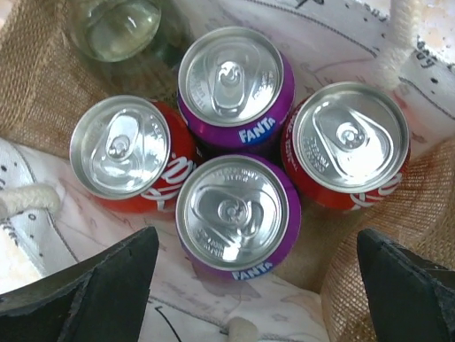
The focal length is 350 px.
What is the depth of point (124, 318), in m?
0.113
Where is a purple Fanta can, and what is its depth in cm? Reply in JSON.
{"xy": [236, 80], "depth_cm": 17.4}
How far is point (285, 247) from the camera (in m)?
0.165
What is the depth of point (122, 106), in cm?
17.7
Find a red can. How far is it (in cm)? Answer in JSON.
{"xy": [344, 143], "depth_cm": 16.2}
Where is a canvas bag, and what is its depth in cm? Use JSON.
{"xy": [32, 91], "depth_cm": 17.3}
